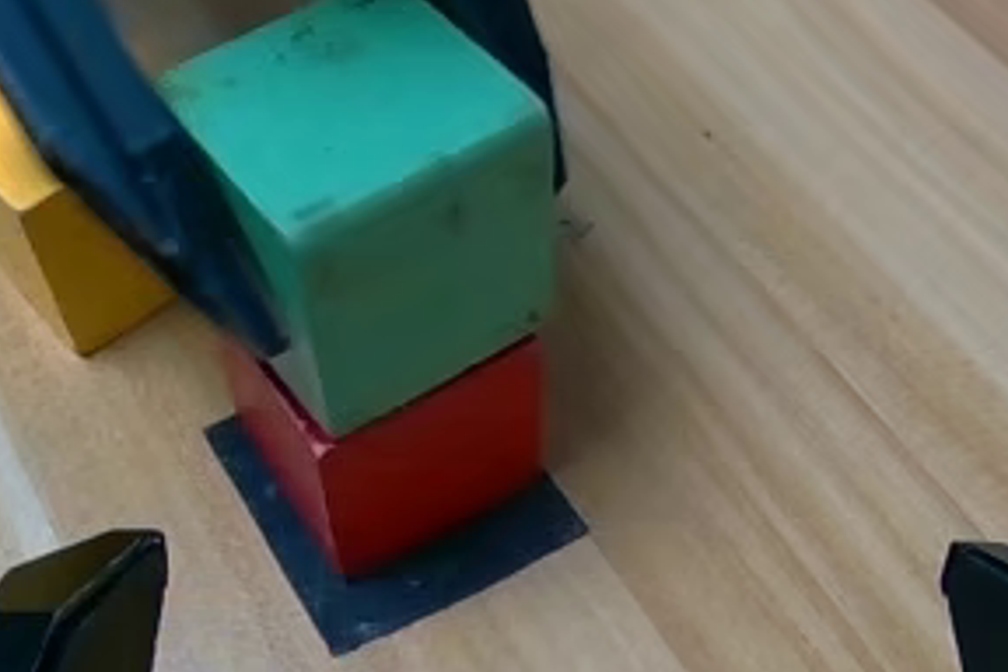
Would a 70 mm slot accommodate the green block seen at <376, 148> widthwise? Reply YES or NO.
YES

I'd like the distance from the camera to the green block seen at <376, 148>.
roughly 180 mm

